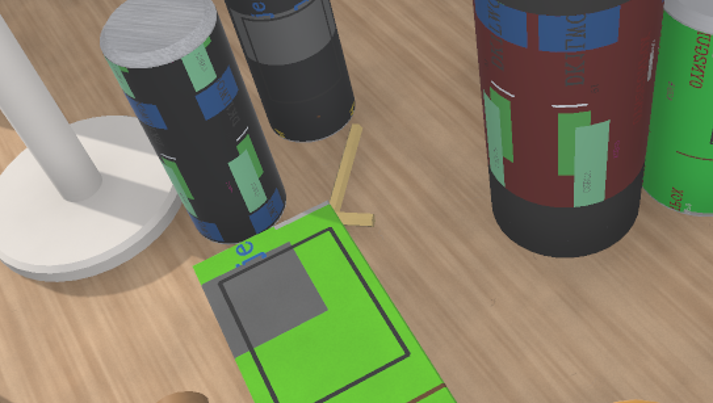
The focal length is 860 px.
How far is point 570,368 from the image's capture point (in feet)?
1.257

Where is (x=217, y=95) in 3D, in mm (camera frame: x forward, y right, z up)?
(391, -63, 48)

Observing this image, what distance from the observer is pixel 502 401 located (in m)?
0.379

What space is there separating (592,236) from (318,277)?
0.144 metres

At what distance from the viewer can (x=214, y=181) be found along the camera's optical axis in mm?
423

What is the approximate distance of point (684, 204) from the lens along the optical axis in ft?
1.362

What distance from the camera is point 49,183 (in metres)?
0.503

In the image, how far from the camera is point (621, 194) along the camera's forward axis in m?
0.394

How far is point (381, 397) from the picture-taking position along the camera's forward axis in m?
0.309

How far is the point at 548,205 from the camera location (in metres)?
0.393

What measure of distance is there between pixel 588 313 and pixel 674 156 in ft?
0.274

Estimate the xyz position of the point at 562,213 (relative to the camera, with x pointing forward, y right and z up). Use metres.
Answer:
(0.395, 0.096, -0.006)

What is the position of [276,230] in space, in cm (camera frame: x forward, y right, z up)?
(36.9, -3.4, -1.3)

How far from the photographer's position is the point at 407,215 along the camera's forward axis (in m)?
0.457
